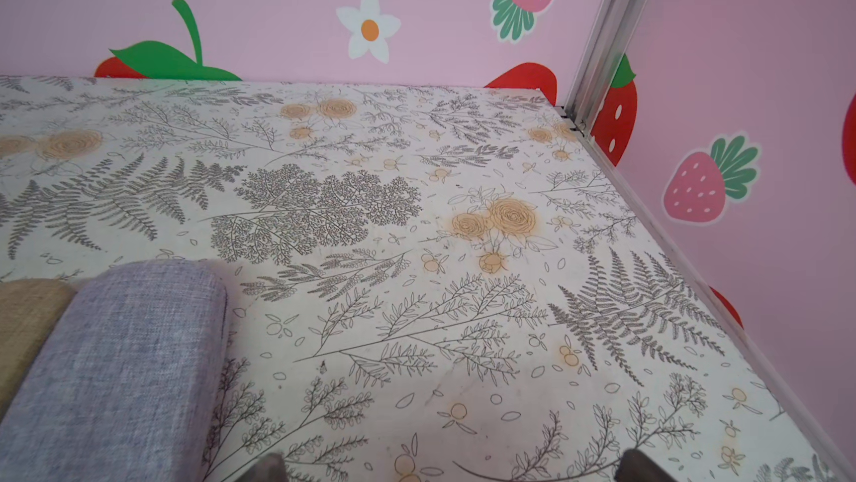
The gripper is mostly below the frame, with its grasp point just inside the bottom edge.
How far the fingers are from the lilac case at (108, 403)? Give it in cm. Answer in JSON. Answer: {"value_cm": 16.3}
